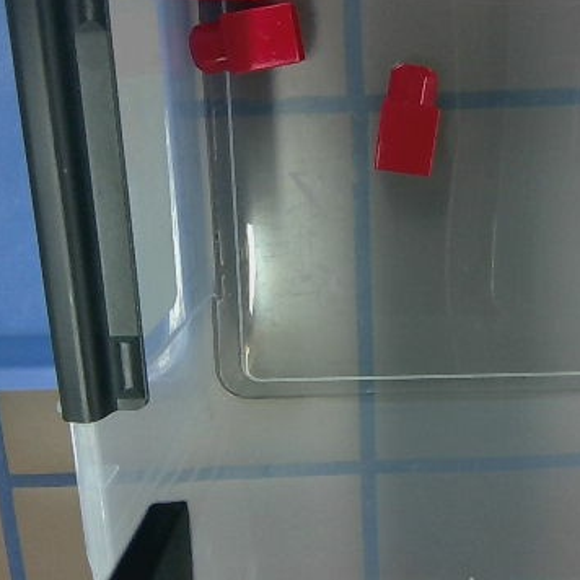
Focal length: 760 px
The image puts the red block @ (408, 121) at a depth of 41.2 cm.
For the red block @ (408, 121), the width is 3.2 cm.
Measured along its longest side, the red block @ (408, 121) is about 5.9 cm.
